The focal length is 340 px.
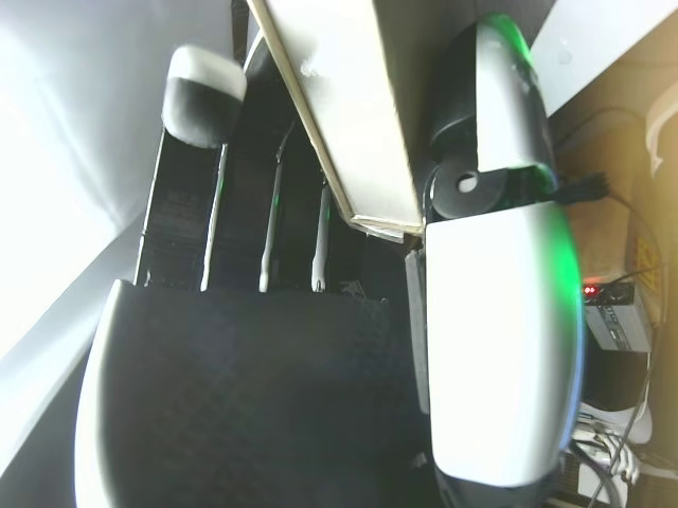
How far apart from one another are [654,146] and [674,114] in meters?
0.066

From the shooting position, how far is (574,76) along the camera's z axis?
0.336 meters

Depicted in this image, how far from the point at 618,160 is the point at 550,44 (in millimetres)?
532

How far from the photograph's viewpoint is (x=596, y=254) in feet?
2.026

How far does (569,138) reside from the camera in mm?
828

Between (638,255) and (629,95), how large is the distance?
37.3cm

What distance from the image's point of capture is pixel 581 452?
84.8 centimetres

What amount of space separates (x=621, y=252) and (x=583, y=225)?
0.364ft

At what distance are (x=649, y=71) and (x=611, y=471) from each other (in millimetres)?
932

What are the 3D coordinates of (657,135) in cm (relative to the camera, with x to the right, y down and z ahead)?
(61.9, -26.9, 61.6)

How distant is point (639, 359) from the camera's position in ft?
2.119

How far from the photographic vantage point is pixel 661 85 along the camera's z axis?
0.631 meters

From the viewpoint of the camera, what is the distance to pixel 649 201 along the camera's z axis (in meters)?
0.648

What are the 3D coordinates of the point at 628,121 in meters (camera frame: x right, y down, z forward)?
(0.640, -0.339, 0.706)

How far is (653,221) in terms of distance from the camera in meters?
0.644

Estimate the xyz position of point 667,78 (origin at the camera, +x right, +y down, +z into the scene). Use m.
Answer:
(0.651, -0.387, 0.617)

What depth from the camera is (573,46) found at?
315mm

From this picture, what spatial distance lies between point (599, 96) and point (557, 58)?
566mm
